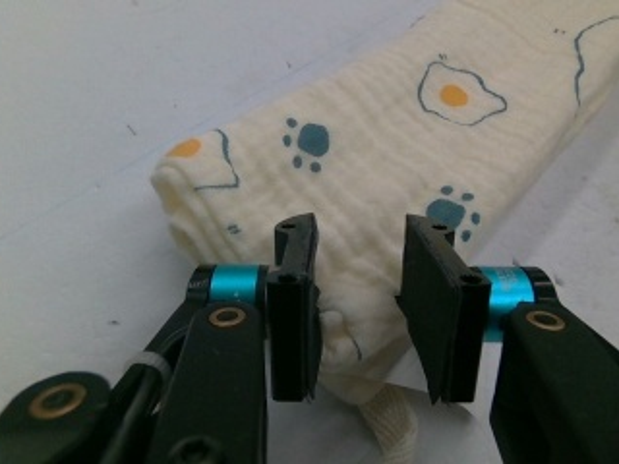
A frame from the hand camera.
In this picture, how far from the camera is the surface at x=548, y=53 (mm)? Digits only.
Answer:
152
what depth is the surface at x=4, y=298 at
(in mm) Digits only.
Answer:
112
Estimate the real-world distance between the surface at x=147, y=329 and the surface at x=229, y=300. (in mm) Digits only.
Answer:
48
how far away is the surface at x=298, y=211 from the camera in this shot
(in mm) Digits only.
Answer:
100
